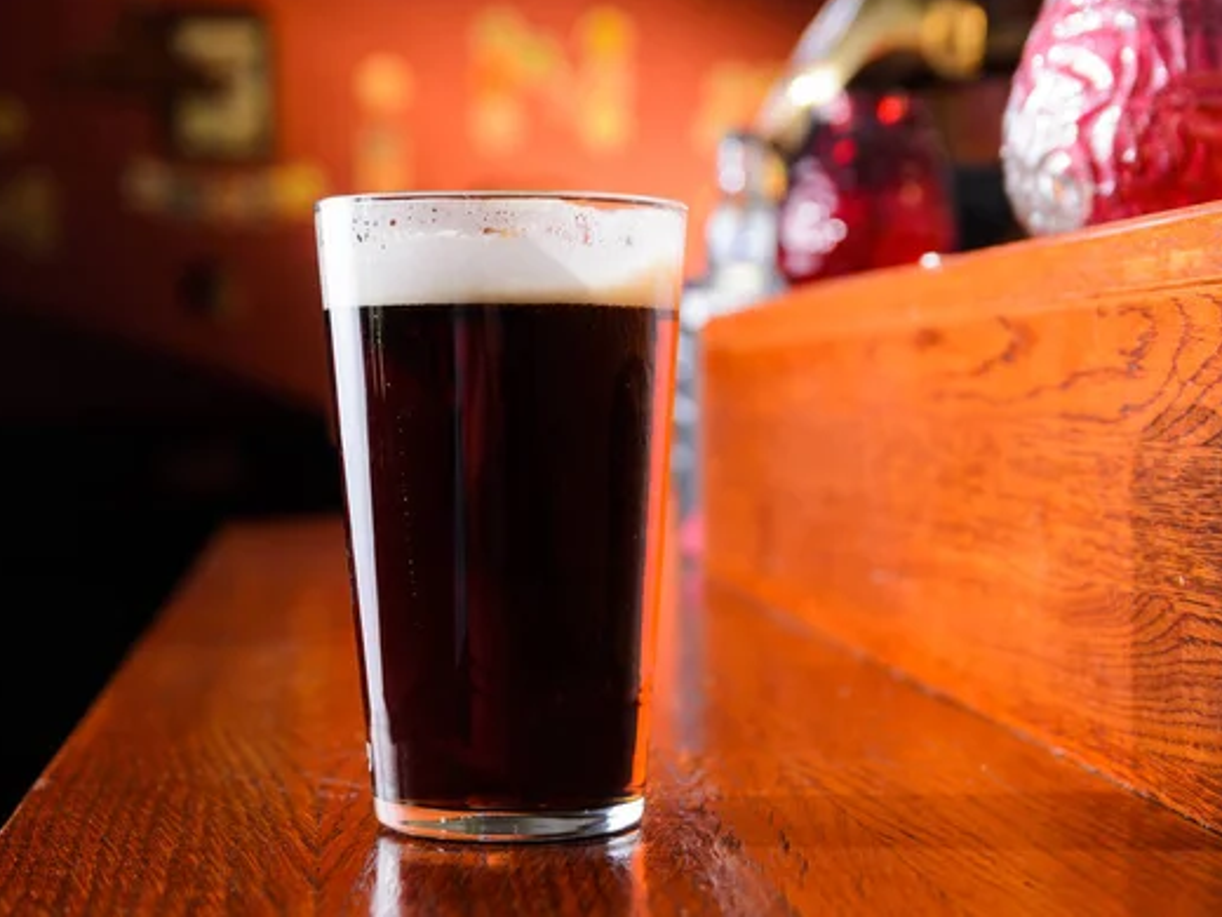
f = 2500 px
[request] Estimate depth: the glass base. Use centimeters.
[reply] Estimated at 57.7 centimetres.
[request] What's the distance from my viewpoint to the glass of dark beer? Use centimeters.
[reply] Estimated at 58.4 centimetres.
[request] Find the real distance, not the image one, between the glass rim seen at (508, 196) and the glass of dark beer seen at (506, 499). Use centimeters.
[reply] Looks like 7.1 centimetres.
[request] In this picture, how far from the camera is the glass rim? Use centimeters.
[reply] Approximately 58.9 centimetres.
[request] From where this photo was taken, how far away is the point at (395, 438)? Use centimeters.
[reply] 58.9 centimetres or so.
